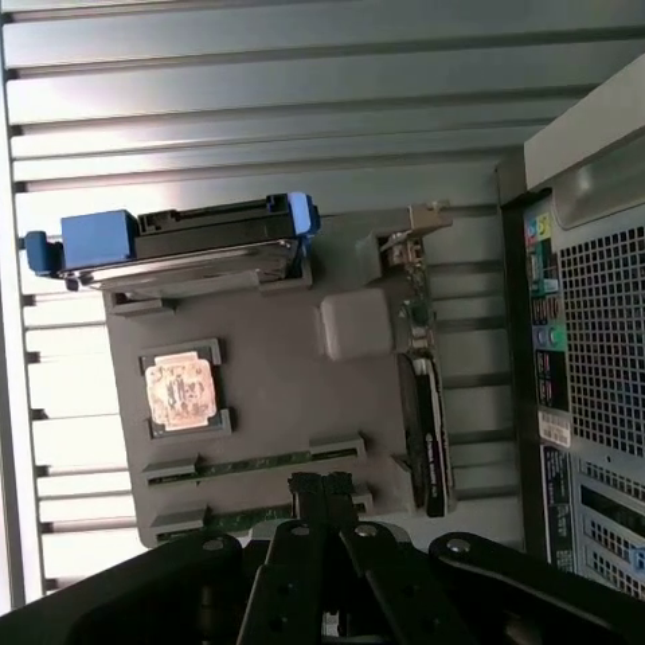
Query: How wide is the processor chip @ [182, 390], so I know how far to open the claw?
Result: 4 cm
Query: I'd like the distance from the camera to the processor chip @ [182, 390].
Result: 35 cm
